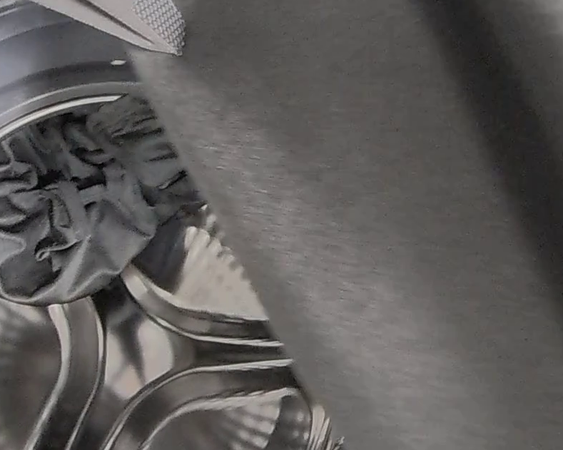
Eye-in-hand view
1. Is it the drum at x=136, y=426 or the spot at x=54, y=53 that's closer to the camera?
The spot at x=54, y=53
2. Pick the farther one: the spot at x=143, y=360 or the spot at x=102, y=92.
The spot at x=143, y=360
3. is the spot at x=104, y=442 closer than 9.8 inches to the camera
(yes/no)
No
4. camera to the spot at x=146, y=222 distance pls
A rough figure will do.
13 inches
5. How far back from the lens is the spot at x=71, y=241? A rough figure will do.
12 inches
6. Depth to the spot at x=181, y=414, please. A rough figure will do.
15 inches
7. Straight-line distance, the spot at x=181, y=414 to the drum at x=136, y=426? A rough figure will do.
2 inches
